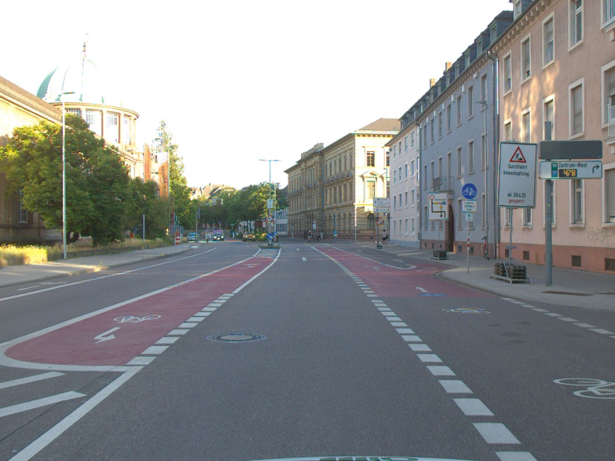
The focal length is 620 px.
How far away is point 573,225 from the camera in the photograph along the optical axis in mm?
24486

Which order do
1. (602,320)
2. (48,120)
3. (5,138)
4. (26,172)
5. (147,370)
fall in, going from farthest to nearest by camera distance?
(48,120)
(5,138)
(26,172)
(602,320)
(147,370)

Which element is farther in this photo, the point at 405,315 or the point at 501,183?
the point at 501,183

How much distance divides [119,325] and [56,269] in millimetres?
17407

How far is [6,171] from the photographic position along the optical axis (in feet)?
126

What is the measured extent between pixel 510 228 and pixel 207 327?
2564 cm

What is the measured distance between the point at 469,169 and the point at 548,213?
12898mm

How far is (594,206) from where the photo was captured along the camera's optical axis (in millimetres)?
22705

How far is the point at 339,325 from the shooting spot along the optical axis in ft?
33.3

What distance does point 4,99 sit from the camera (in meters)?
39.8

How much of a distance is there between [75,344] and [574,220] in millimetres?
21262

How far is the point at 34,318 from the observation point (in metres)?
11.8

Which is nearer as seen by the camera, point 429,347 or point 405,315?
point 429,347

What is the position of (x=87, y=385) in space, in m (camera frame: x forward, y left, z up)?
(6.22, 2.17, -1.45)

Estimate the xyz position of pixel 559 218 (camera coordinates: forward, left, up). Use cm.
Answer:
(2601, -1073, 47)

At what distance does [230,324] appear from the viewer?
33.5ft

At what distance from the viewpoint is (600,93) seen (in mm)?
22199

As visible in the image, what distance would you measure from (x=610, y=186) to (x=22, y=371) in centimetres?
2058

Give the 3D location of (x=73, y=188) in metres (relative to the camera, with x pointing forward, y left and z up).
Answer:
(37.25, 13.74, 2.39)

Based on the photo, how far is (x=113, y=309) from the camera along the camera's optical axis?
1280cm

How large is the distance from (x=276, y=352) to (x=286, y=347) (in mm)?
284

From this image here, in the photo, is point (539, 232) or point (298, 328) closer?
point (298, 328)

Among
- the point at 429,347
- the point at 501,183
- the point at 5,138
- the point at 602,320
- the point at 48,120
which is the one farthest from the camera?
the point at 48,120
